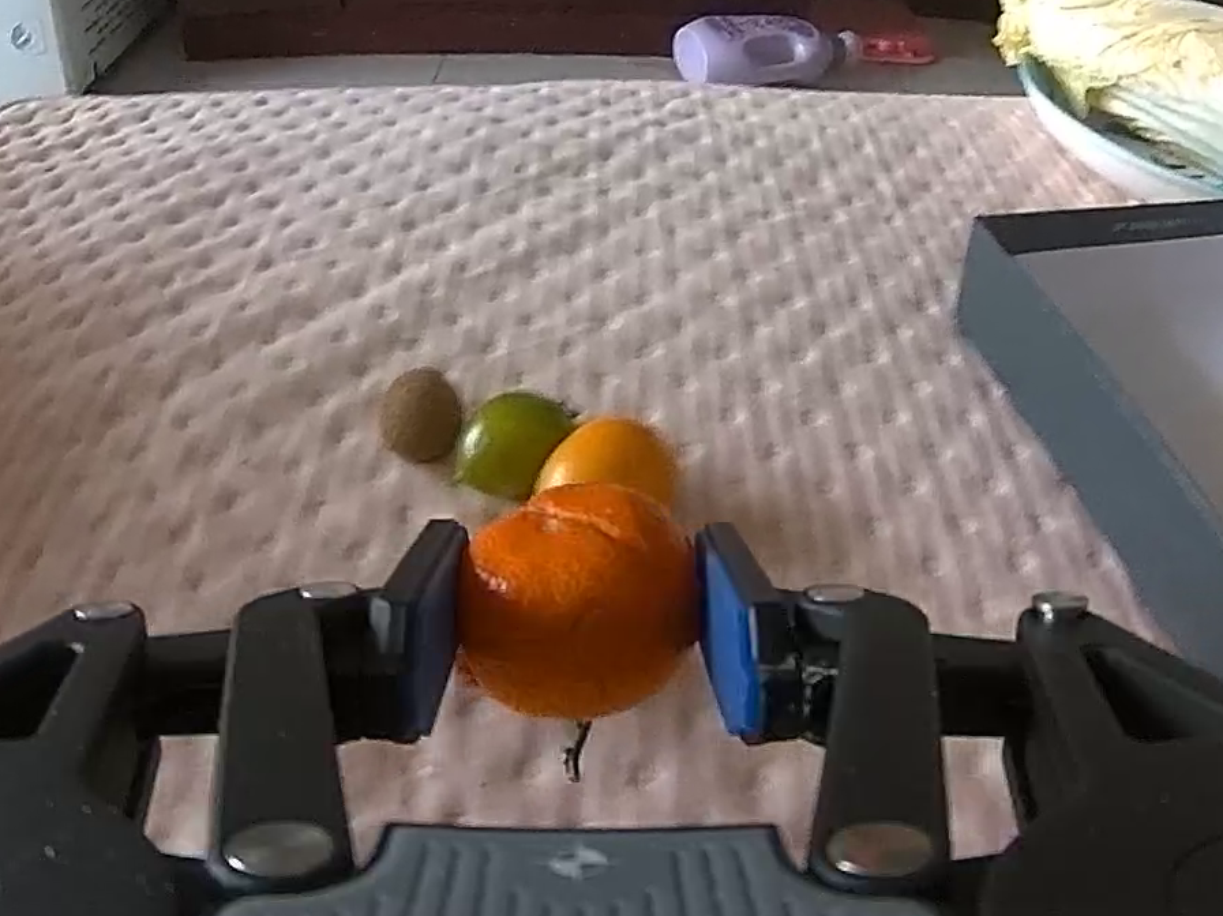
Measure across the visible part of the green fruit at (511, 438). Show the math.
Real size ≈ 3.0 cm
Edges: (478, 490), (539, 395)
Size in the image = √((539 − 478)² + (490 − 395)²) = 113 px
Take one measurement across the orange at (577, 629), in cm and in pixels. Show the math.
Real size ≈ 3.4 cm
Edges: (577, 484), (577, 720)
Size in the image = 720 − 484 = 236 px
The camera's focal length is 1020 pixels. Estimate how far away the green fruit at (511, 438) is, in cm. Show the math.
Depth = focal length × real size / size in the image = 1020 × 3.0 / 113 = 27.1 cm
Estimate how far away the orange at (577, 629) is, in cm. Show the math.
Depth = focal length × real size / size in the image = 1020 × 3.4 / 236 = 14.7 cm
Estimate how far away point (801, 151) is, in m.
0.448
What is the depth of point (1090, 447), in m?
0.260
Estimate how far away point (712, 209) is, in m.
0.407
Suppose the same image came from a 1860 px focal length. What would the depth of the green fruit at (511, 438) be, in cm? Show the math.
Depth = focal length × real size / size in the image = 1860 × 3.0 / 113 = 49.4 cm
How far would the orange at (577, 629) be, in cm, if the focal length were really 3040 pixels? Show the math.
Depth = focal length × real size / size in the image = 3040 × 3.4 / 236 = 43.8 cm
